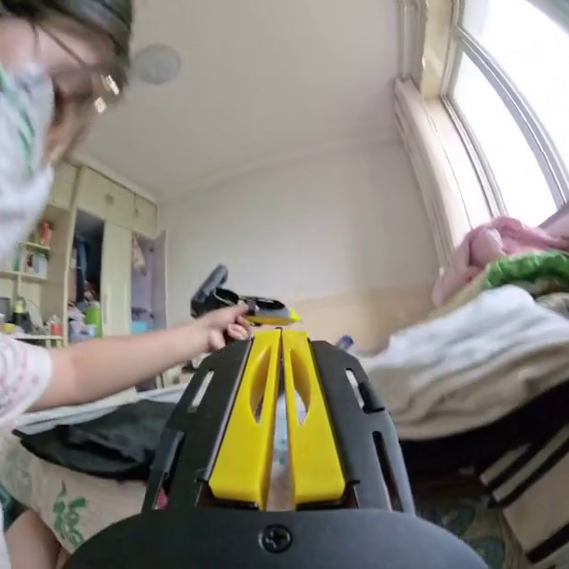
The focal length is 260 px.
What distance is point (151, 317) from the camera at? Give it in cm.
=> 380.2 cm.
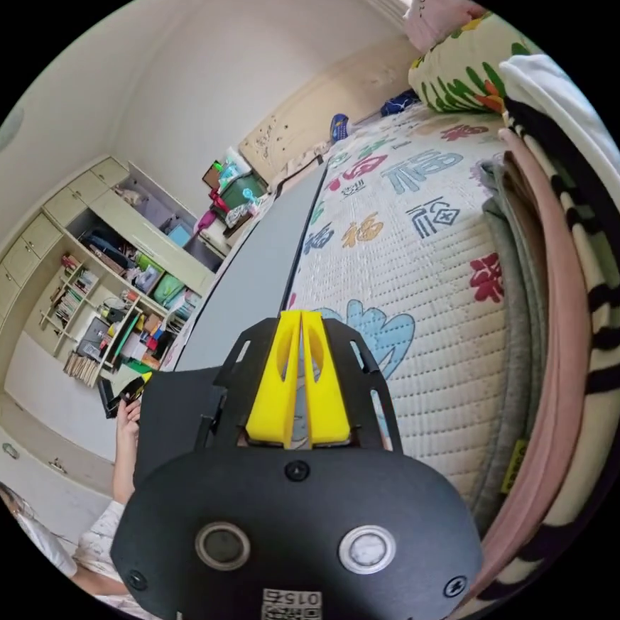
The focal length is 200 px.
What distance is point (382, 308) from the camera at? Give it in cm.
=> 21.0 cm.
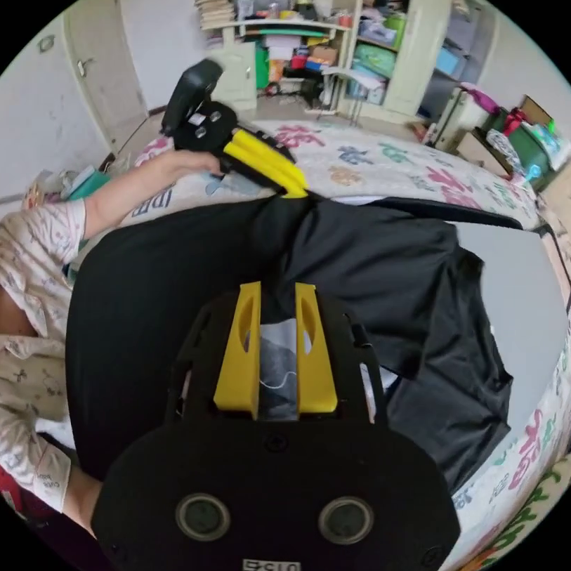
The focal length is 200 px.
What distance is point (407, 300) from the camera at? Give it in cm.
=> 26.1 cm.
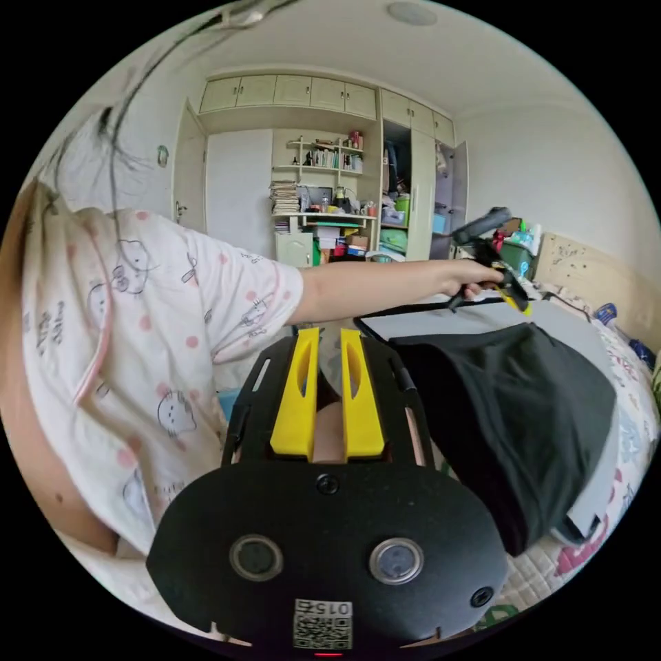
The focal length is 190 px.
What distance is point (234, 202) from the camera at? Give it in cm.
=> 232.8 cm.
